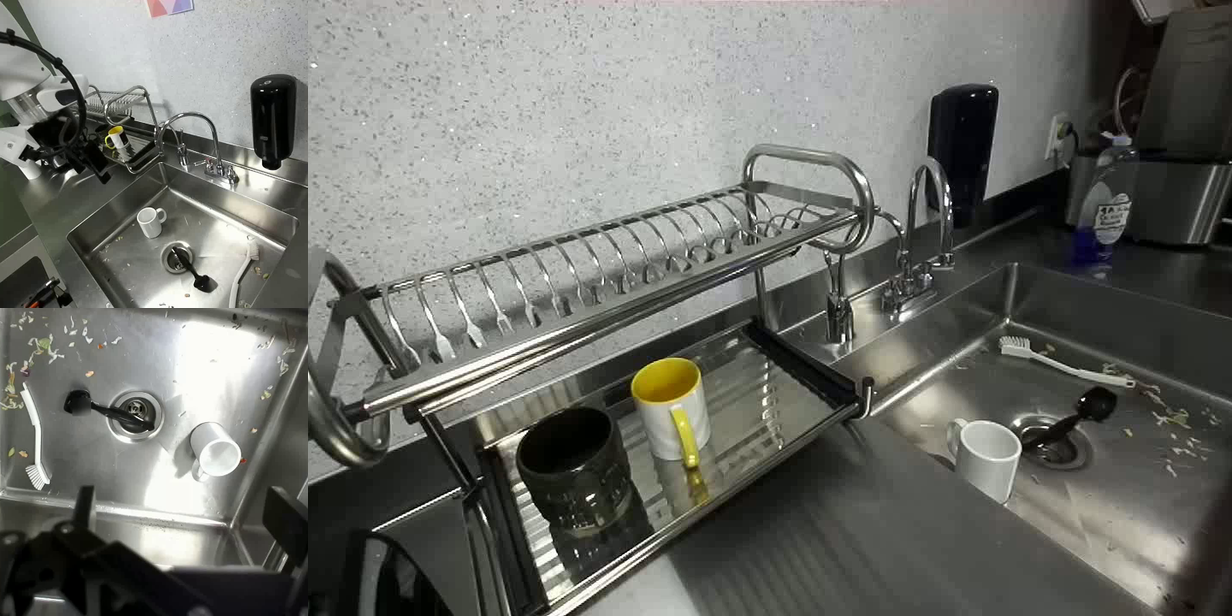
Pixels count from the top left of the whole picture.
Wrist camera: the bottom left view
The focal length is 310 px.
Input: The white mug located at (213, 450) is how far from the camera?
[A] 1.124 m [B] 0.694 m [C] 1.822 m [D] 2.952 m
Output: B
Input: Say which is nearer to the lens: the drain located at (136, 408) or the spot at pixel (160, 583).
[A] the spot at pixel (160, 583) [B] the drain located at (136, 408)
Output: A
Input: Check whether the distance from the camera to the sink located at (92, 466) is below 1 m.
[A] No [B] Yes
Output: B
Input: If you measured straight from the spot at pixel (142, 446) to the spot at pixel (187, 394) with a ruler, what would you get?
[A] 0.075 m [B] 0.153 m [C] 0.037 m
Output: B
